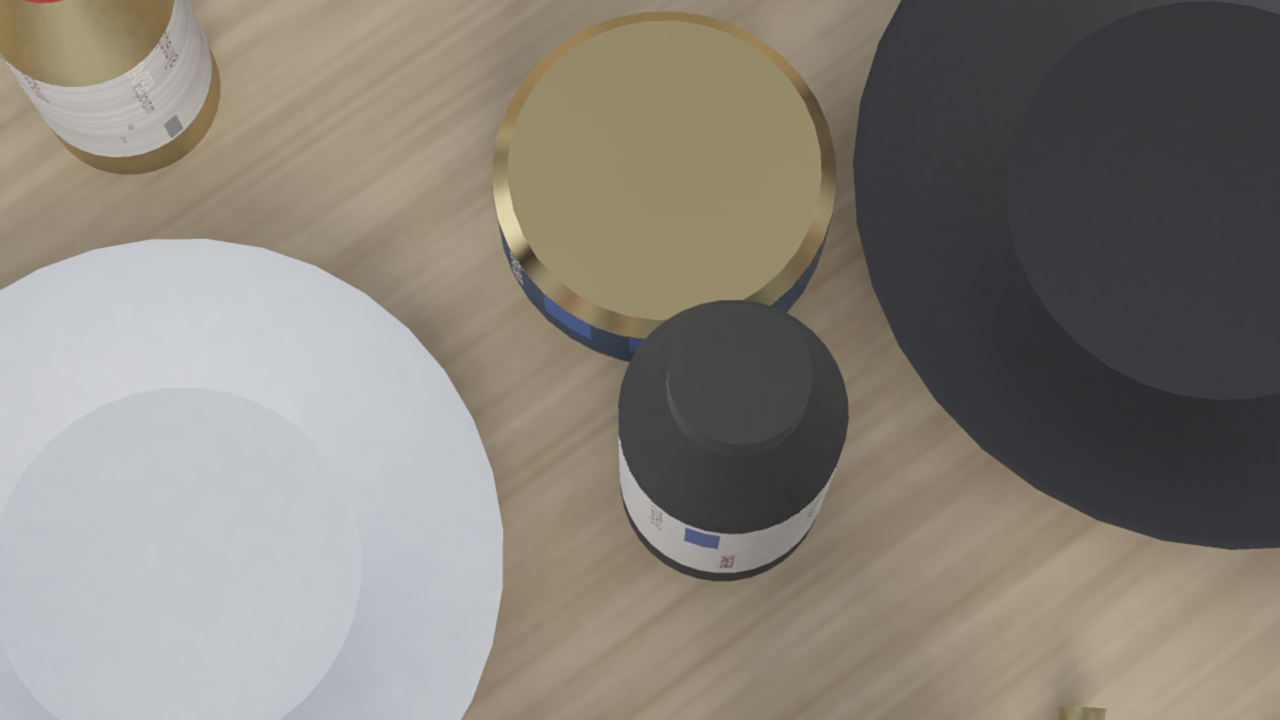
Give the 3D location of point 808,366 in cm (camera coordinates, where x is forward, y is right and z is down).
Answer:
(52.3, 3.5, 0.1)

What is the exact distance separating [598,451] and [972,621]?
0.337ft

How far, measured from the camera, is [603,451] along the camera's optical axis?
25.19 inches

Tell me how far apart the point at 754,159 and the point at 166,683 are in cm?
19.3

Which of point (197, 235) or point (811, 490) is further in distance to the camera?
point (197, 235)

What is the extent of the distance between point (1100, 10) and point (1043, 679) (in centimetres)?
17.5

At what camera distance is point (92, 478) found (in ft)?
2.080

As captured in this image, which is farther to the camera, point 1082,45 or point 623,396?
point 1082,45

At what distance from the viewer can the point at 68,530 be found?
2.070 feet

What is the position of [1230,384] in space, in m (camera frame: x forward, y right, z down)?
(0.640, 0.149, 0.006)

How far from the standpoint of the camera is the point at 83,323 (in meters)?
0.635

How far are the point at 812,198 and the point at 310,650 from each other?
166mm

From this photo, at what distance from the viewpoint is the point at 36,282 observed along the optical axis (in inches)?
24.96

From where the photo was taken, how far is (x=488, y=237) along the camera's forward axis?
25.71 inches

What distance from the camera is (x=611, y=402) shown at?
25.31 inches

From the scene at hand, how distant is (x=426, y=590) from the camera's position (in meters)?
0.620

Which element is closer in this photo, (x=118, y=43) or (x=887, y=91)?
(x=118, y=43)
